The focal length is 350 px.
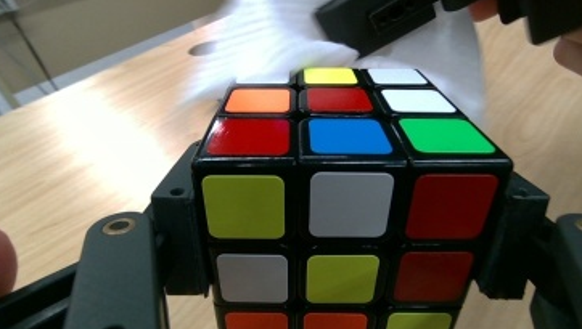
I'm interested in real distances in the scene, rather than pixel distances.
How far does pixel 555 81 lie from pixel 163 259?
1.135 feet

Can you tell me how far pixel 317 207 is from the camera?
0.069 m

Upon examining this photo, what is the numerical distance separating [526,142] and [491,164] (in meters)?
0.219

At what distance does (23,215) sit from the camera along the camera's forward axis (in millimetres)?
261

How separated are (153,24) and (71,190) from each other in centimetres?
146.4

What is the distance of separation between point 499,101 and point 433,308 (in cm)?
25.7

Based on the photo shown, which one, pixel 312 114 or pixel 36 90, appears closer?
pixel 312 114

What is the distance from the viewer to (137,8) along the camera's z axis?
145.2 centimetres

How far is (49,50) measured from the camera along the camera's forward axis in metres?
1.305

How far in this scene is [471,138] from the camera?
0.070 metres

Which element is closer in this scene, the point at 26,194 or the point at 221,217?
the point at 221,217

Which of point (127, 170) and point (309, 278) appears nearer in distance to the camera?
point (309, 278)

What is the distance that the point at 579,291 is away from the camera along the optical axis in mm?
54

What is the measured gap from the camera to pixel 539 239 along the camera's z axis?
0.232 ft

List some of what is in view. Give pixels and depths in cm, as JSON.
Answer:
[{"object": "puzzle cube", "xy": [348, 203], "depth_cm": 6.8}]

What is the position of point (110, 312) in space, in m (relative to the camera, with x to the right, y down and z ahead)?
(-0.026, 0.021, 0.051)

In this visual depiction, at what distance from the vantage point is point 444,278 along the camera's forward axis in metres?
0.076

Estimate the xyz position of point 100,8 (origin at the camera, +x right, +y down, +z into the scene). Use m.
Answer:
(-0.752, -0.617, 1.358)
